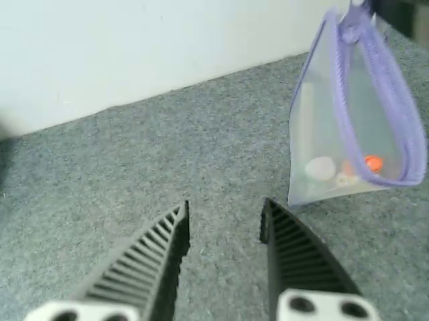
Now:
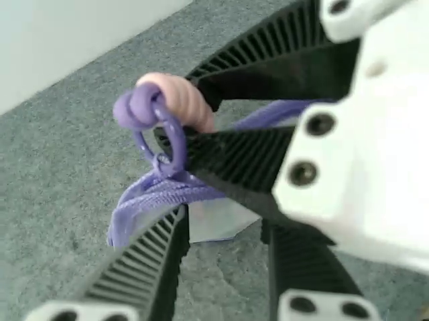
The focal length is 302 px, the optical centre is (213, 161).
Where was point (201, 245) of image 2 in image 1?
hidden
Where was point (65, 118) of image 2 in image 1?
[188, 117]
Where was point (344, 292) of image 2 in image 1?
on the gripper
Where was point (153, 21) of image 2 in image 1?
[284, 55]
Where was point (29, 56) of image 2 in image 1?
[178, 60]
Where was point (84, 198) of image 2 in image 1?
[188, 189]
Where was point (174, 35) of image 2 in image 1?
[301, 71]
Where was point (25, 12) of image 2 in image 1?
[190, 24]
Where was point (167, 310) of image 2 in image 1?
on the gripper
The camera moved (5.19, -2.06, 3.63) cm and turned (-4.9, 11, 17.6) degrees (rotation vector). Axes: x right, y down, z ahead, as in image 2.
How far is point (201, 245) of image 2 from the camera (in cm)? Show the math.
Match in image 1: hidden, so can't triangulate
Depth ≈ 32.6 cm
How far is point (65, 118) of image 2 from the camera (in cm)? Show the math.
Match in image 1: (188, 117)
Lens distortion: small
Corrected for the turn = (188, 117) rotated by (4.9, -11, -17.6) degrees = (111, 108)
Disparity in x = 111 - 65 = 46 px
Pixels from centre = 111 - 213 = -102 px
Depth = (focal length · move right - pixels from centre · move ahead) / disparity = (302 · 5.19 - (-102) · 3.63) / 46 = (1567.38 - (-370.26)) / 46 = 1937.64 / 46 = 42.1 cm
